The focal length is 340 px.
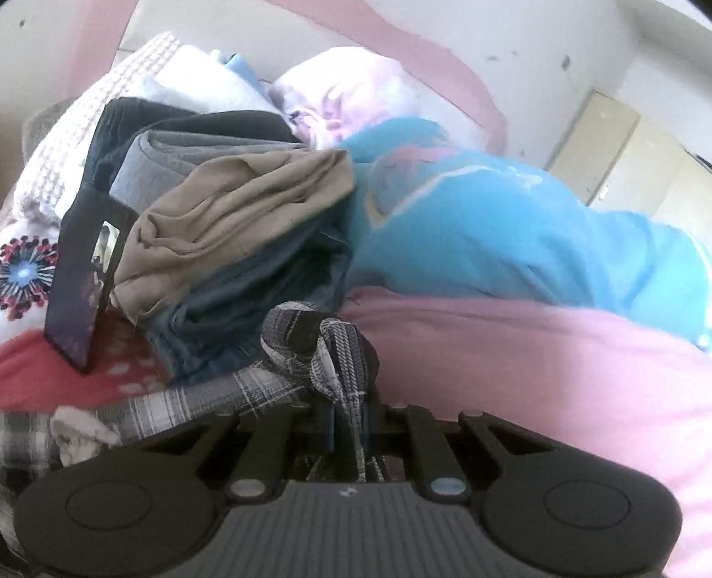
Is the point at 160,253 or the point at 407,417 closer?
the point at 407,417

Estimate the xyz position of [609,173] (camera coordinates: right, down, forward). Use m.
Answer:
(1.425, -0.668, 1.463)

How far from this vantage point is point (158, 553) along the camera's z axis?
3.4cm

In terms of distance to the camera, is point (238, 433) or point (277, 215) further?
point (277, 215)

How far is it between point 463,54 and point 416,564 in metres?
1.444

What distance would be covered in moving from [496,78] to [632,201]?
1.004 metres

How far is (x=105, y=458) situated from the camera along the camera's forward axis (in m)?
0.053

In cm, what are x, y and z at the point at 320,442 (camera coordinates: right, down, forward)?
(-0.9, 4.1, 8.5)

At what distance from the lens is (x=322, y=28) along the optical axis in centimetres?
69.2

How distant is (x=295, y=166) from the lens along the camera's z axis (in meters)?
0.237

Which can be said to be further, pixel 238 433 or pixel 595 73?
pixel 595 73

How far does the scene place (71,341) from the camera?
0.211 m

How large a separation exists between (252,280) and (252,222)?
0.134ft

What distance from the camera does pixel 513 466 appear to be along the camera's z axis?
0.060 m

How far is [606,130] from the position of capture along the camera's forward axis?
1.445 meters

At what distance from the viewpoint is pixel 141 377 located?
0.242 m

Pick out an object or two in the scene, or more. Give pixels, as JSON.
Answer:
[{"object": "plaid shorts", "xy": [333, 356]}, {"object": "blue garment", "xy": [489, 232]}, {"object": "phone", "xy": [84, 278]}, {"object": "pink pillow", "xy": [558, 369]}]

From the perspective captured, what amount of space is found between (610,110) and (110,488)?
235.2 cm
